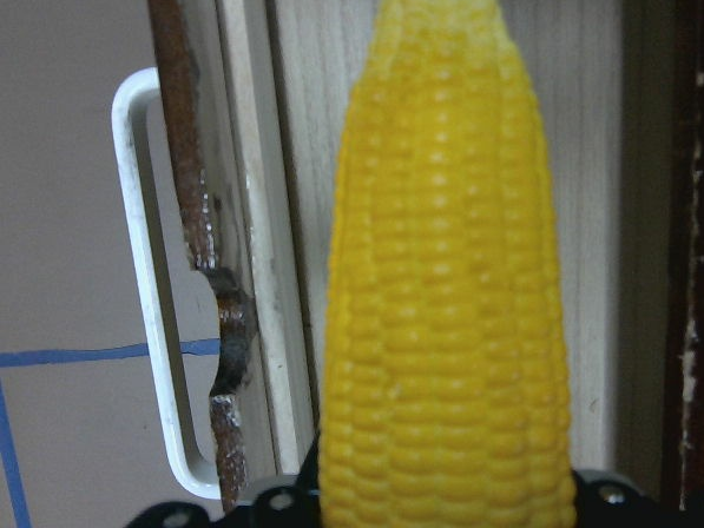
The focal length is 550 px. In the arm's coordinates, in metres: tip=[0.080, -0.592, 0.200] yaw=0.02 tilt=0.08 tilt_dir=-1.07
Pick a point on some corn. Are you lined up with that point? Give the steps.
Corn: pixel (446, 397)
Spot straight below the gripper: (388, 279)
Offset right in the picture: about -0.001 m
Offset up in the picture: about 0.038 m, ignoring height (the point only appears below the landing spot because of the viewpoint)
Picture right, in the arm's axes = (cos(yaw), sin(yaw)) = (cos(0.02), sin(0.02)) = (1.000, 0.020)
Picture up, in the arm's axes = (-sin(yaw), cos(yaw)) = (-0.020, 1.000)
Move = offset right * picture right + offset up * picture up = -0.001 * (1.000, 0.020) + 0.038 * (-0.020, 1.000) = (-0.002, 0.038) m
Target = tip + move = (0.080, -0.592) + (-0.002, 0.038) = (0.078, -0.554) m
Length of the move = sqrt((-0.002)^2 + 0.038^2) = 0.038 m
Lined up (within 0.02 m)? 0.038 >= 0.02, so no
